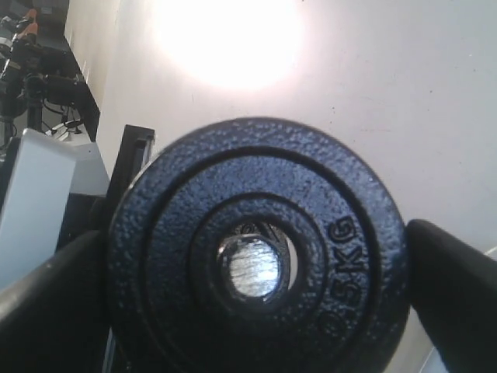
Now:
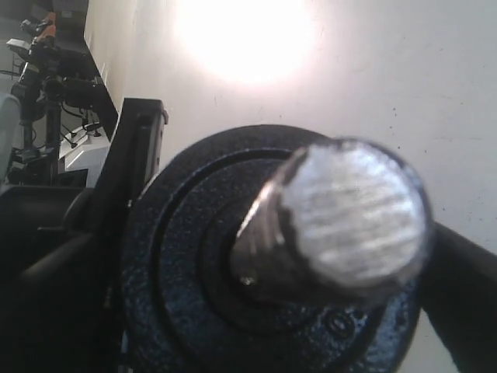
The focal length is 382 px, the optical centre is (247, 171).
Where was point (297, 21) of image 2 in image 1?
[261, 30]
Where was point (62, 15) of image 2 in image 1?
[42, 11]
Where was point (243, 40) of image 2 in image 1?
[217, 45]
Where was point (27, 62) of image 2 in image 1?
[8, 59]
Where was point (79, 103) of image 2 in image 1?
[60, 100]
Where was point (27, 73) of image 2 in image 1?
[8, 70]
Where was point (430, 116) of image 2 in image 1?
[358, 113]
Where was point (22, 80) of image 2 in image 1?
[3, 77]
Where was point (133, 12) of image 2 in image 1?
[115, 13]
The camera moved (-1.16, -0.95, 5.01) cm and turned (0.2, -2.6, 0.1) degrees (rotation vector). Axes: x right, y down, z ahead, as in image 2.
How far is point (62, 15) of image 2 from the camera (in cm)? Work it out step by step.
In image 1: (42, 11)
Lens distortion: small
Without the rotation = (42, 11) rotated by (-0.2, 2.6, -0.1) degrees = (64, 17)
Disparity in x = 64 - 62 = 2 px, too small to triangulate
Estimated depth ≈ 268.3 cm
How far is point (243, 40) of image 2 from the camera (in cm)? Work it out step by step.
In image 1: (217, 45)
Lens distortion: small
Without the rotation = (217, 45) rotated by (-0.2, 2.6, -0.1) degrees = (234, 47)
Disparity in x = 234 - 243 = -9 px, too small to triangulate
Estimated depth ≈ 42.5 cm
